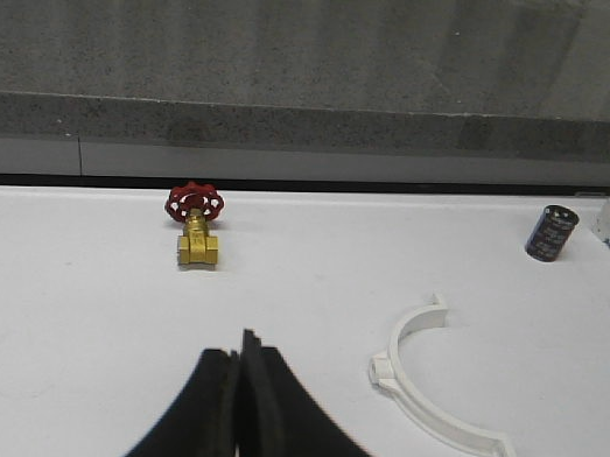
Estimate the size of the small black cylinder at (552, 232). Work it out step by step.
True size ≈ 5.1 cm
Opposite edges: (539, 259), (564, 208)
Size in pixels = √((564 − 539)² + (259 − 208)²) = 57 px
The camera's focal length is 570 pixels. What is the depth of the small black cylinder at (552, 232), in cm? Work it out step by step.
Distance = focal length × true size / size in pixels = 570 × 5.1 / 57 = 51.0 cm
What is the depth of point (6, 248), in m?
0.486
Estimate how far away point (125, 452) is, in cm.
34.9
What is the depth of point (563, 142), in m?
0.588
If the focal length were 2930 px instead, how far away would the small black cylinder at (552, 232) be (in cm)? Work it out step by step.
Distance = focal length × true size / size in pixels = 2930 × 5.1 / 57 = 262.2 cm
